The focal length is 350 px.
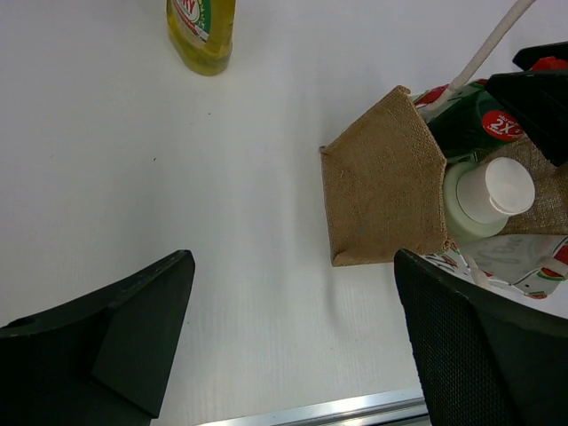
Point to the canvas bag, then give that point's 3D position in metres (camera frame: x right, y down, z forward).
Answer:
(382,178), at (0.083, -0.030, 0.304)

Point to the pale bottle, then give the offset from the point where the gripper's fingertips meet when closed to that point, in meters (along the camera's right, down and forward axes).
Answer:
(488, 194), offset (0.154, -0.034, 0.117)

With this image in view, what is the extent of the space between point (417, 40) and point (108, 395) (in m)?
0.540

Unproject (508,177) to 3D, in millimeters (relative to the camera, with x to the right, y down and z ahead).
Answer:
(174, -29, 272)

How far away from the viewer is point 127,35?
0.375 metres

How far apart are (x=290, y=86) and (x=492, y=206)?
26.0cm

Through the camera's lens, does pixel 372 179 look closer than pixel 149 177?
Yes

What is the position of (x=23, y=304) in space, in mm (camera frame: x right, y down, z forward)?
(-236, 81, 305)

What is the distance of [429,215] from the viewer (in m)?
0.257

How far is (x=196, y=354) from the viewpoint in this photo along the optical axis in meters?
0.334

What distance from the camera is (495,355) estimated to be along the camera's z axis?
7.3 centimetres

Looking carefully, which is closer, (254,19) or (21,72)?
(21,72)

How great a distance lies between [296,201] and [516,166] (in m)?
0.209

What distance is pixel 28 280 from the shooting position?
0.309 meters

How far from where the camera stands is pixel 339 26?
0.451 metres

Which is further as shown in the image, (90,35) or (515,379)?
(90,35)

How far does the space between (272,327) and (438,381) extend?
0.270 m

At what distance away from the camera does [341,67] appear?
1.441ft

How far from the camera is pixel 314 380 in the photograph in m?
0.358
